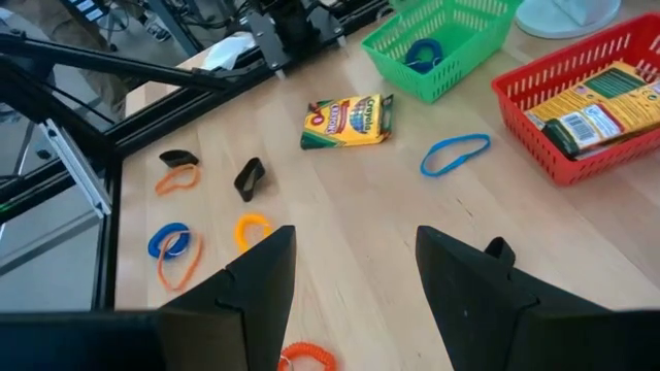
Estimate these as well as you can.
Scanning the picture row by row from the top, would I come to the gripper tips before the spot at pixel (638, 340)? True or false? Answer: true
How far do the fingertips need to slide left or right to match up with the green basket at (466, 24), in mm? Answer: right 169mm
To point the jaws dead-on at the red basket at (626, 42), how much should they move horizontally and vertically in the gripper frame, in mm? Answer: right 269mm; up 70mm
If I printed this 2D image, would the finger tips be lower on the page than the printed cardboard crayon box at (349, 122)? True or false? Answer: true
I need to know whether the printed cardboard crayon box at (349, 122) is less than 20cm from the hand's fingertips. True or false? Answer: false
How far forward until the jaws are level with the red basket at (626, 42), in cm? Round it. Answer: 24cm
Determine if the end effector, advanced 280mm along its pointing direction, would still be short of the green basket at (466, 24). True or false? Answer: true
